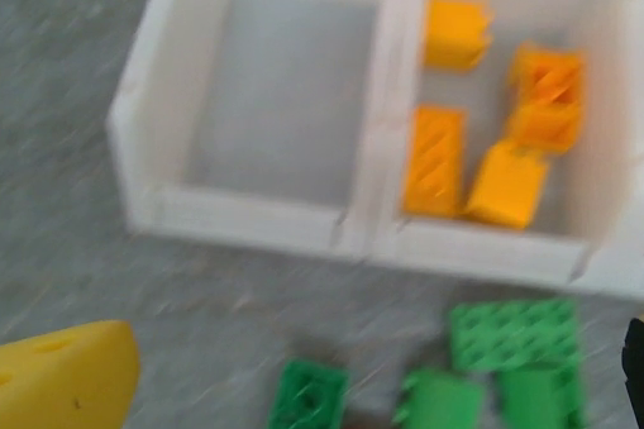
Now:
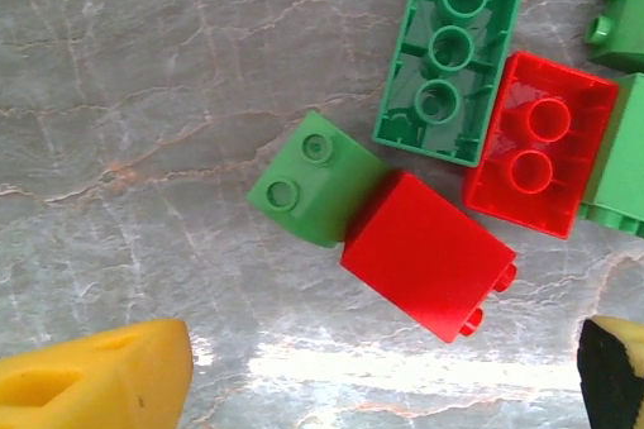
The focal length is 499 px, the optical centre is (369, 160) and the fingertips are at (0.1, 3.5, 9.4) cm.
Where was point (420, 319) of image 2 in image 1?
out of view
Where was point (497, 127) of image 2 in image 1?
out of view
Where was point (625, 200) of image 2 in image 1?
out of view
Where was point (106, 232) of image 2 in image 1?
out of view
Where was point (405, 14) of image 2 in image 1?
[271, 416]
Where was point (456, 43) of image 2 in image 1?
out of view
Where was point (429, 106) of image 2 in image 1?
out of view
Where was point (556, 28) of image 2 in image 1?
[377, 406]
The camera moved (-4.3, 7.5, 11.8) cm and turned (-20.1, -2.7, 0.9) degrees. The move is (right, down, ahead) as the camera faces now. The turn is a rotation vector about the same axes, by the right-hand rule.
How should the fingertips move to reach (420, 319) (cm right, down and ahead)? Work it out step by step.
In image 1: out of view, so can't triangulate
Depth ≈ 14.0 cm
Right of the camera = (x - centre x) * depth / focal length = (420 - 369) * 14.0 / 499 = 1.4 cm
Down from the camera = (y - centre y) * depth / focal length = (319 - 160) * 14.0 / 499 = 4.5 cm
From the fingertips = (right, down, depth) - fingertips = (1.4, 4.5, 14.0) - (0.1, 3.5, 9.4) = (1.3, 1.0, 4.6) cm
If I closed now, would that point be between the fingertips? no
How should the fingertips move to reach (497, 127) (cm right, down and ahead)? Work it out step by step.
In image 1: out of view, so can't triangulate
Depth ≈ 15.3 cm
Right of the camera = (x - centre x) * depth / focal length = (497 - 369) * 15.3 / 499 = 3.9 cm
Down from the camera = (y - centre y) * depth / focal length = (127 - 160) * 15.3 / 499 = -1.0 cm
From the fingertips = (right, down, depth) - fingertips = (3.9, -1.0, 15.3) - (0.1, 3.5, 9.4) = (3.8, -4.5, 5.9) cm
If I closed now, would that point be between the fingertips? no
